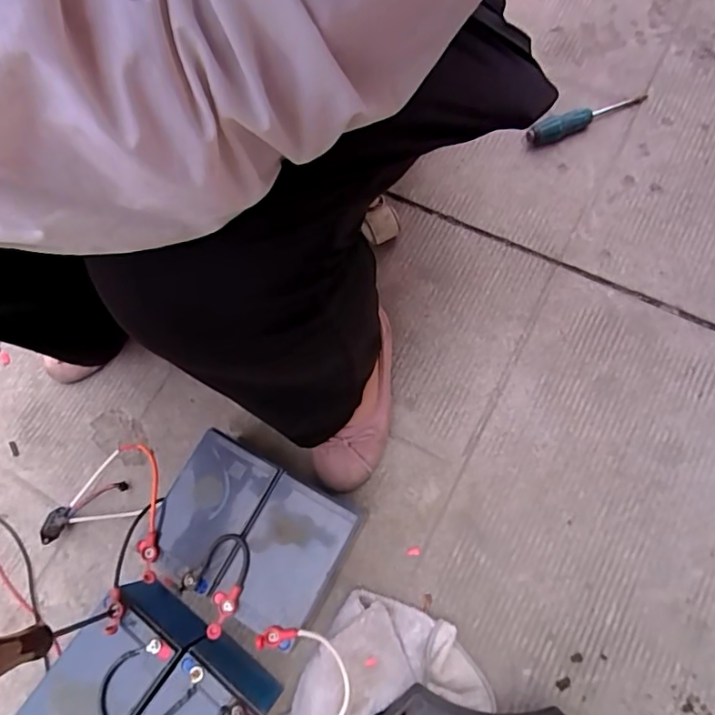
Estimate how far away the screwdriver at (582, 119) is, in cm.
72.3
